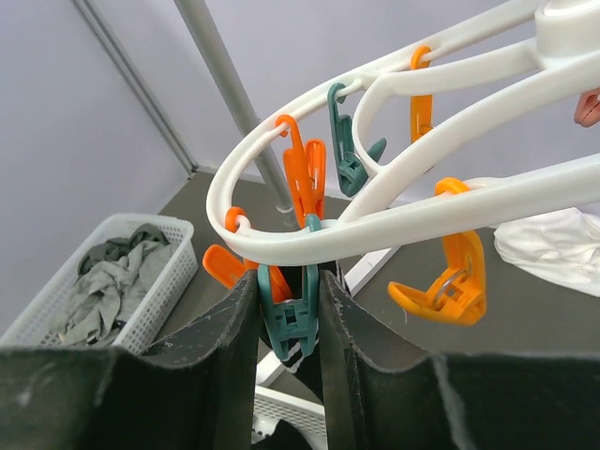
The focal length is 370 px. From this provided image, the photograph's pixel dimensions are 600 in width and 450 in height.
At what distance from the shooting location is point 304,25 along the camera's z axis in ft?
1.84

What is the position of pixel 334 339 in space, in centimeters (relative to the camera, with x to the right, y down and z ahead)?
(0.8, 2.6, 8.5)

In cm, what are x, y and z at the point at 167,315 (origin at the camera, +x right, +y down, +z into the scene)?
(-25.0, 16.5, 69.2)

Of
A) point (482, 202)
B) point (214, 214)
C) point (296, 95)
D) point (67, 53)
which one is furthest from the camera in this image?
point (67, 53)

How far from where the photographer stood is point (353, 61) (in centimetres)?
56.4

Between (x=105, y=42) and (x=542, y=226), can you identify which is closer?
(x=542, y=226)

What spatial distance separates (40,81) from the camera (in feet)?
2.40

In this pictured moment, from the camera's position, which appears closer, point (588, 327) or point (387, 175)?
point (387, 175)

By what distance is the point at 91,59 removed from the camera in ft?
2.62

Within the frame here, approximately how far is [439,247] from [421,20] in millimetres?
350

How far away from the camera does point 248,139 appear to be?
197 millimetres

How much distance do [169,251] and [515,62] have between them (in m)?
0.69

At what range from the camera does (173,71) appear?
801 mm

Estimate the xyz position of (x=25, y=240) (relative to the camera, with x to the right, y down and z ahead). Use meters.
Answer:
(-0.583, 0.026, 0.772)

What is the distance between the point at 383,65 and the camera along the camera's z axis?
0.619 ft

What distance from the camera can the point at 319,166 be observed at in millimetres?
215

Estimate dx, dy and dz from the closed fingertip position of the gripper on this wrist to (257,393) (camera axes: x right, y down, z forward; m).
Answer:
(-0.051, 0.192, 0.321)

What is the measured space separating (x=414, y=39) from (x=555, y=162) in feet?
0.87

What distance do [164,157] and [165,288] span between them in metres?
0.48

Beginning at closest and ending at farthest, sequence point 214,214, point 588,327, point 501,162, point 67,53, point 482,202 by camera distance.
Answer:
point 482,202 < point 214,214 < point 588,327 < point 501,162 < point 67,53

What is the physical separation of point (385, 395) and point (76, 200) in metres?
0.95

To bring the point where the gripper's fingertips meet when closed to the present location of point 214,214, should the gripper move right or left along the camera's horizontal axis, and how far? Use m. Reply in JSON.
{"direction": "left", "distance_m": 0.033}

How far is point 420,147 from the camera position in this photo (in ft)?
0.40

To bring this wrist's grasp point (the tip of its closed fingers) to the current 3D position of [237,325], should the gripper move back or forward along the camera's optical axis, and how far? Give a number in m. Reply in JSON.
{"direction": "back", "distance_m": 0.060}

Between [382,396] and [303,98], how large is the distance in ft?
0.59

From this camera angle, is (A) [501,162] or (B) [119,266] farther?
(B) [119,266]

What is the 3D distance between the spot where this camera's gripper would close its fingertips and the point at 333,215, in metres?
0.61
